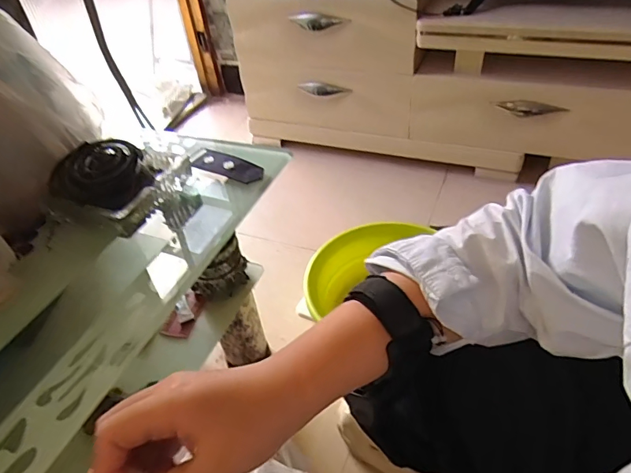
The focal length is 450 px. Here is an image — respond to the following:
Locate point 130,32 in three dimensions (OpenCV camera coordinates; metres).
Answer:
(-0.690, -0.763, 1.677)

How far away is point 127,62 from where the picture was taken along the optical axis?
170.6 cm

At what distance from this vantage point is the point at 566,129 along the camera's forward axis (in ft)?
3.54

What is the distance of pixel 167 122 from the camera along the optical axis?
1666mm

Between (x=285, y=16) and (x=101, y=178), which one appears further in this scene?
(x=285, y=16)

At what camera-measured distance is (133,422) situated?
236 mm

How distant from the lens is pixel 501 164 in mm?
1183

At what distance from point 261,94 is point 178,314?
857 millimetres

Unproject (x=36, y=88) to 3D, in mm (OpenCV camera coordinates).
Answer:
(-374, -199, 604)

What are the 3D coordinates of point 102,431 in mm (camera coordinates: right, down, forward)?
(-111, 102, 235)

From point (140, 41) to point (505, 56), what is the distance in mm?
1342

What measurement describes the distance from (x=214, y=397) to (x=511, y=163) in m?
1.12

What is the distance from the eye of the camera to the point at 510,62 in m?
1.04

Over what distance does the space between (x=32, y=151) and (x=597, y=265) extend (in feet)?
2.01

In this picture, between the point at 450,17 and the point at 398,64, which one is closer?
the point at 450,17

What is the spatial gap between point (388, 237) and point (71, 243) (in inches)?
23.32

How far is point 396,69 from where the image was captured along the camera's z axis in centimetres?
114.9

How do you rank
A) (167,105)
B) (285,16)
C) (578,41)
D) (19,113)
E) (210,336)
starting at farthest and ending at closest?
(167,105) > (285,16) > (578,41) > (210,336) > (19,113)

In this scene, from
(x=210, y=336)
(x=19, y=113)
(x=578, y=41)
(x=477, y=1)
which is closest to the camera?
(x=19, y=113)

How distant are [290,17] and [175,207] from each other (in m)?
0.77

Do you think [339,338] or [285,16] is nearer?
[339,338]

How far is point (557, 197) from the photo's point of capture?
0.961 feet

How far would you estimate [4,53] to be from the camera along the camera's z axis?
0.56 meters
